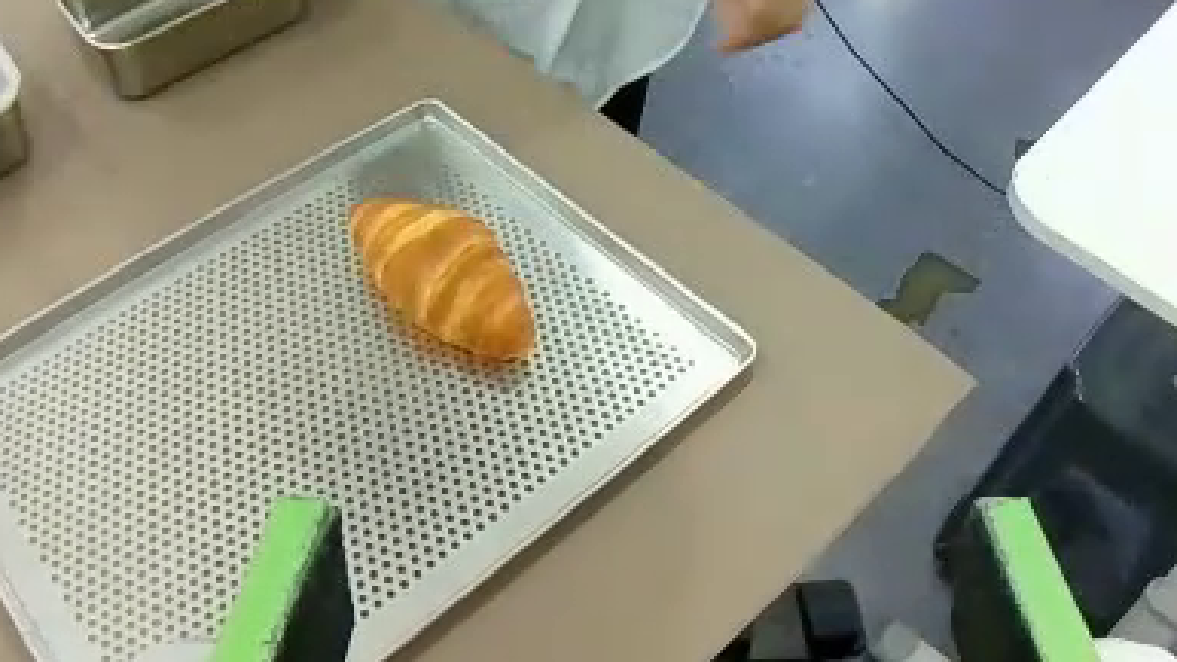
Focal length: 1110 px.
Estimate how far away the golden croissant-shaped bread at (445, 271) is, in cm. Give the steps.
Physical size ≈ 6.9 cm
Opposite edges: (418, 325), (473, 216)
Size in the image = √((473 - 418)² + (325 - 216)²) = 122 px
Distance = focal length · physical size / size in the image = 1110 · 6.9 / 122 = 62.8 cm
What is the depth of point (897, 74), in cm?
229.6
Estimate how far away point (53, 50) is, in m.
0.79
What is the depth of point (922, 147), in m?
2.12
